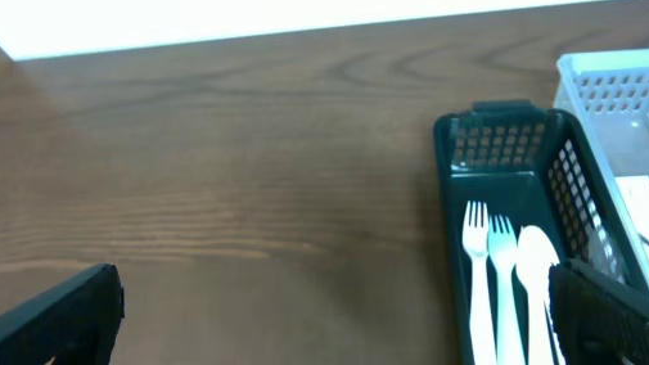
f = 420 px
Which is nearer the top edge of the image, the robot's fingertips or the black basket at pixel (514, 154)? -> the black basket at pixel (514, 154)
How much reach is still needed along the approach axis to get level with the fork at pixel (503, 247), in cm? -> 22.5
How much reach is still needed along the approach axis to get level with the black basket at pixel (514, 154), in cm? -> 29.3
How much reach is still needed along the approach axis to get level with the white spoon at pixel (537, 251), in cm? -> 21.5
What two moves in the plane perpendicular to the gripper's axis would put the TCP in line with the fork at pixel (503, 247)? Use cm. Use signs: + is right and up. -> [14.2, -18.7]
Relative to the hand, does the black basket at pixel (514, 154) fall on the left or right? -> right
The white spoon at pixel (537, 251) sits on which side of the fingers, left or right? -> right
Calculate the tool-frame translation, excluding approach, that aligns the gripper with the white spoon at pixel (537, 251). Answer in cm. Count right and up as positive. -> [17.0, -18.4]
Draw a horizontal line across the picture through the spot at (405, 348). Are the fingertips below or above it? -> above
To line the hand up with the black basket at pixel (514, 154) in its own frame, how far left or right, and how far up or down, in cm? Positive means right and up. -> [16.7, -12.9]
